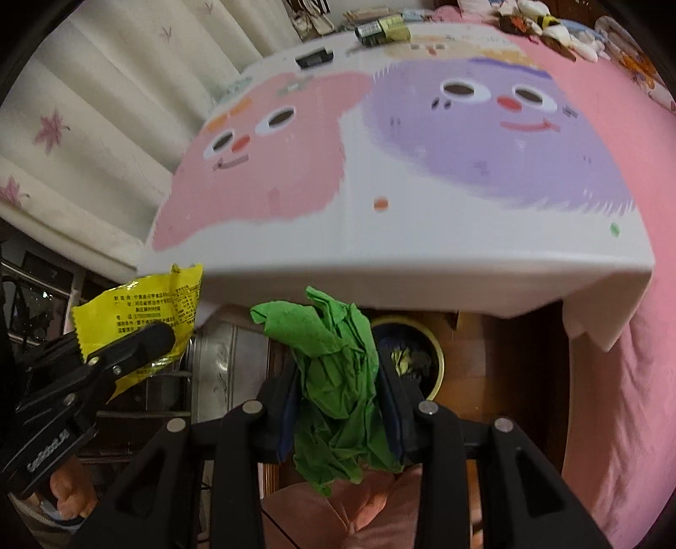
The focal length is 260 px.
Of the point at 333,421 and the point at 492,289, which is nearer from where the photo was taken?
the point at 333,421

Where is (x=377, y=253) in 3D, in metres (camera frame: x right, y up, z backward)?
(0.029, 0.027, -0.192)

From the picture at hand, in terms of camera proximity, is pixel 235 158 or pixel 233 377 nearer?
pixel 235 158

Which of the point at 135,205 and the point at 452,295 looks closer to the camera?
the point at 452,295

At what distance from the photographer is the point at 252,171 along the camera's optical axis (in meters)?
0.276

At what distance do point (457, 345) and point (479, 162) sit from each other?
65.7cm

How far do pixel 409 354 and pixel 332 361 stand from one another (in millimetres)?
625

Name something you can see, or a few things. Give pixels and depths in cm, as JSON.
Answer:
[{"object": "bin", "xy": [437, 359], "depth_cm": 52.7}, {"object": "counter", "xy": [380, 262], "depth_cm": 19.1}]

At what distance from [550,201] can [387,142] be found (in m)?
0.164

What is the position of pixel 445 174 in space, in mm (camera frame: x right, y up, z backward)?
(92, 99, -193)

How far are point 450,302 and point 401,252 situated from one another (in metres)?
0.098

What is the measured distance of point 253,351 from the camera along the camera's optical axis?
76.0cm

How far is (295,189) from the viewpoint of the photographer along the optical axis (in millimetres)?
241

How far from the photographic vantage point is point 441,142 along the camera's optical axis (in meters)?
0.205

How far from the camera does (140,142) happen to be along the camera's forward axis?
11.62 inches

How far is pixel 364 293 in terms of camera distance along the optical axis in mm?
244

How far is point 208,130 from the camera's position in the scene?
1.243ft

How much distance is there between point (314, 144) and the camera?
255mm
